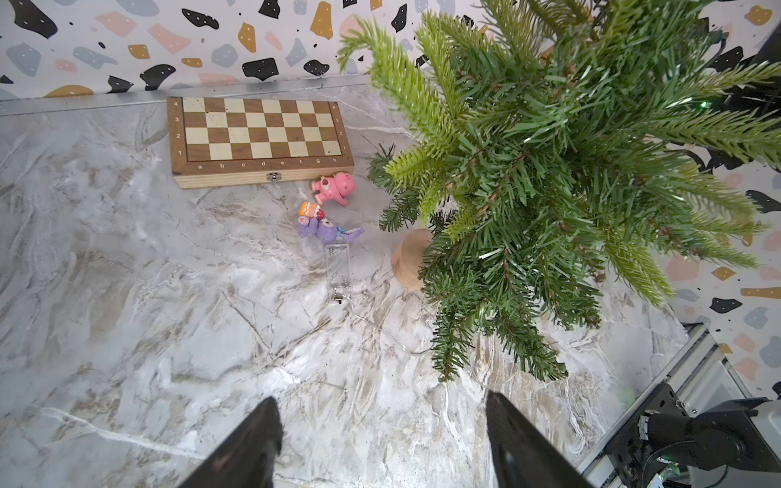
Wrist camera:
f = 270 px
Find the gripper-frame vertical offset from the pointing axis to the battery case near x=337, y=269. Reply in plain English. Shift 0.110 meters down.
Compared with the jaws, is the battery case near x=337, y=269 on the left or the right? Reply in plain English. Easy: left.
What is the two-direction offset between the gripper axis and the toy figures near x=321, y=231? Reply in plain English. You'd move 0.090 meters to the left and 0.058 meters down.
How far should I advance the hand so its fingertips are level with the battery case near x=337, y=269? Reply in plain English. The battery case near x=337, y=269: 0.282 meters.
